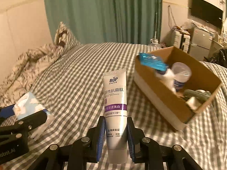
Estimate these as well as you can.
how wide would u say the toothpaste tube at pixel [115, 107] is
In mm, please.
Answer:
Roughly 24 millimetres.
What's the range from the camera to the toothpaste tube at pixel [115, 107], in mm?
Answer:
Depth: 114 millimetres.
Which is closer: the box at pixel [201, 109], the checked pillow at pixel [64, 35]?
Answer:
The box is closer.
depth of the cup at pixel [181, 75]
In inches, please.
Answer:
About 10.1 inches.
